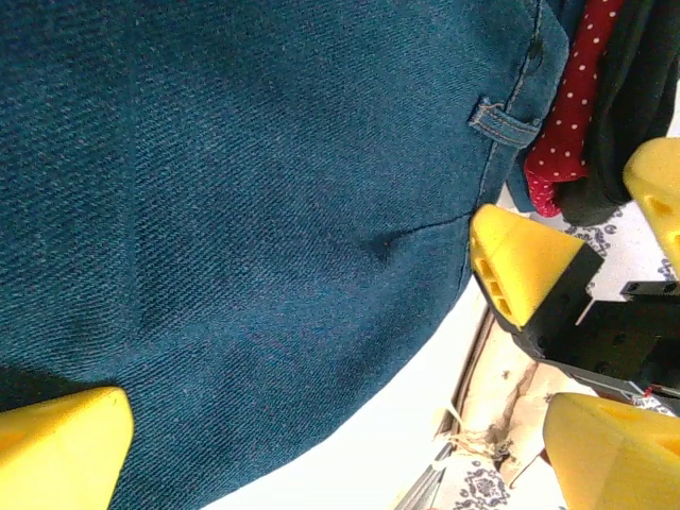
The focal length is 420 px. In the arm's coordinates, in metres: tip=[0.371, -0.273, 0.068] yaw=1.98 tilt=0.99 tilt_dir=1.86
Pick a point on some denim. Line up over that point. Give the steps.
Denim: at (244, 185)
Spot straight below the gripper: (221, 345)
Error right in the picture ≈ 0.018 m
Error up in the picture ≈ 0.039 m
Picture right, in the arm's axes = (cos(yaw), sin(yaw)) = (cos(1.98), sin(1.98)) = (-0.398, 0.917)
Picture up, in the arm's axes = (-sin(yaw), cos(yaw)) = (-0.917, -0.398)
Move = error right × picture right + error up × picture up = 0.018 × (-0.398, 0.917) + 0.039 × (-0.917, -0.398) = (-0.043, 0.001) m
Goal = tip + move = (0.371, -0.273) + (-0.043, 0.001) = (0.328, -0.272) m
Distance to move = √((-0.043)² + 0.001²) = 0.043 m
Lined up before moving (within 0.02 m)? 0.043 ≥ 0.02, so no
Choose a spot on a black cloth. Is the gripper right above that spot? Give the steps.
Black cloth: at (639, 71)
Spot straight below the gripper: (221, 345)
Error right in the picture ≈ 0.275 m
Error up in the picture ≈ 0.043 m
Picture right, in the arm's axes = (cos(yaw), sin(yaw)) = (cos(1.98), sin(1.98)) = (-0.398, 0.917)
Picture up, in the arm's axes = (-sin(yaw), cos(yaw)) = (-0.917, -0.398)
Move = error right × picture right + error up × picture up = 0.275 × (-0.398, 0.917) + 0.043 × (-0.917, -0.398) = (-0.149, 0.235) m
Goal = tip + move = (0.371, -0.273) + (-0.149, 0.235) = (0.222, -0.038) m
Distance to move = √((-0.149)² + 0.235²) = 0.278 m
Lined up (within 0.02 m)? 0.278 ≥ 0.02, so no
